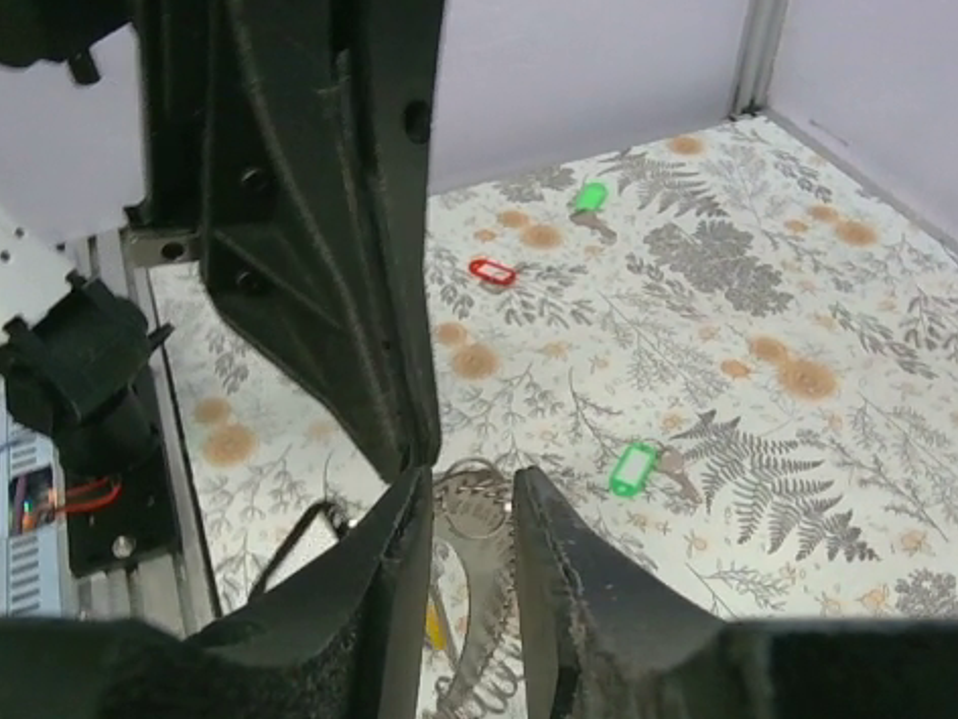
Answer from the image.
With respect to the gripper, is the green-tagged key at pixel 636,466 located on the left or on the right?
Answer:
right
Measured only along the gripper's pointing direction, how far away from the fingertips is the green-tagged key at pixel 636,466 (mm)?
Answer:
239
